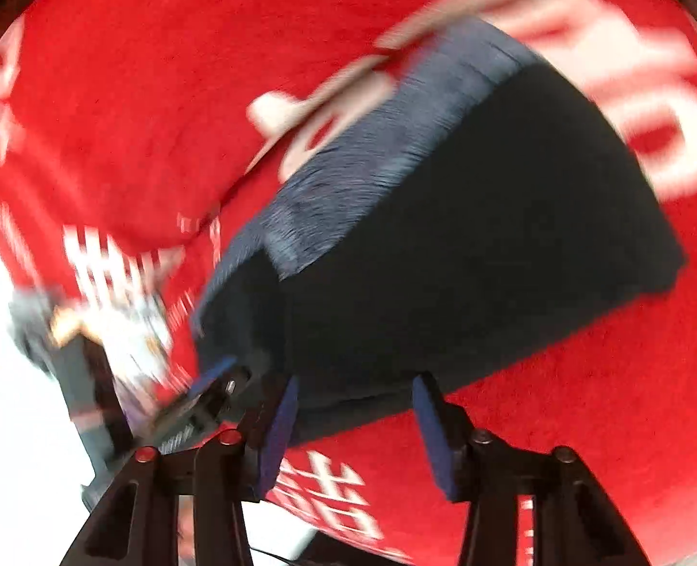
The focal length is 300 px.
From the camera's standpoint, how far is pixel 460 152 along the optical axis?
0.343 feet

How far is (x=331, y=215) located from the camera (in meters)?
0.153

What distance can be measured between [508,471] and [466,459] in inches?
0.51

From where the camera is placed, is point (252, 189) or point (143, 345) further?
point (143, 345)

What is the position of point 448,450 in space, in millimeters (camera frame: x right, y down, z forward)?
(28, 46, 69)

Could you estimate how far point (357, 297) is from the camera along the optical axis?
0.145 m

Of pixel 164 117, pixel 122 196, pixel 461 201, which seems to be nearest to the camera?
pixel 461 201

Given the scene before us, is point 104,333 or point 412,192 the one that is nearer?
point 412,192

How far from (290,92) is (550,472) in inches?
10.47

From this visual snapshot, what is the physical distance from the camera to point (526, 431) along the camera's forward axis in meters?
0.118

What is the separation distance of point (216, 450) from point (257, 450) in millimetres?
12

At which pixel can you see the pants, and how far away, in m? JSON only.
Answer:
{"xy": [458, 246], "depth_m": 0.113}

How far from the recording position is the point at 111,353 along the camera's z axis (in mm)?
583

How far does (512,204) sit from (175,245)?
491mm

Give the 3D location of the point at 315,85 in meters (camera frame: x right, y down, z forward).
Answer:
(-0.026, -0.152, 0.190)

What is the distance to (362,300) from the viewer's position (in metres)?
0.143

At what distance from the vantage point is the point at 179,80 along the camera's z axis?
0.170 metres

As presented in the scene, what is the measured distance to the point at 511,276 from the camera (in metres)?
0.103
